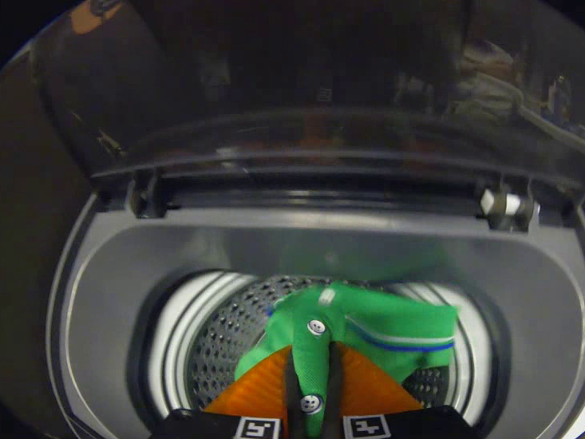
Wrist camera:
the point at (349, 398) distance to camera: 3 in
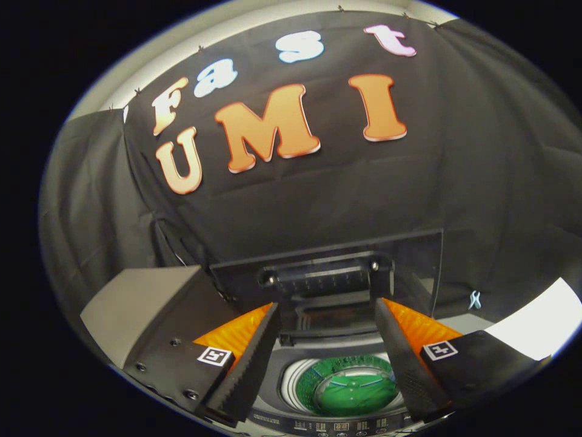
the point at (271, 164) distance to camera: 30 in
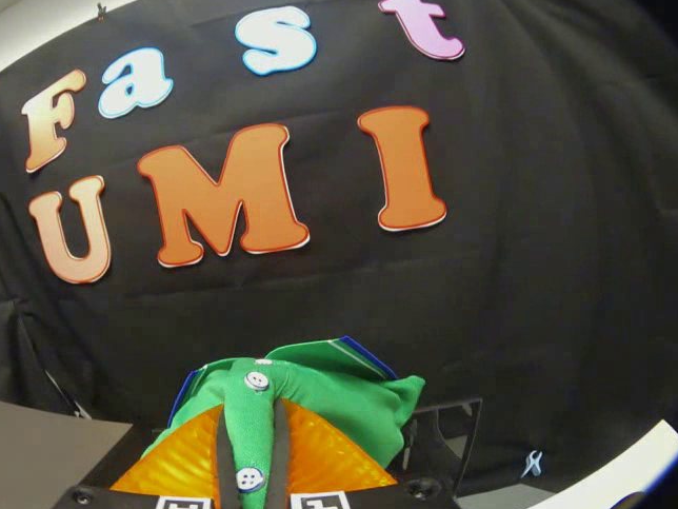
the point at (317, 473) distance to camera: 3 in
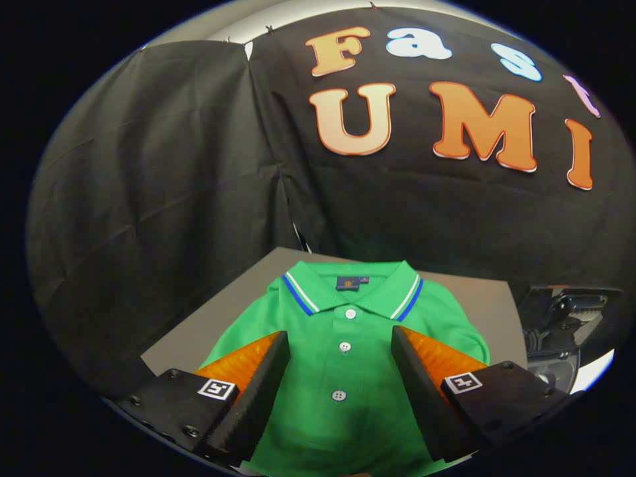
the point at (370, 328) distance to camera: 7 in
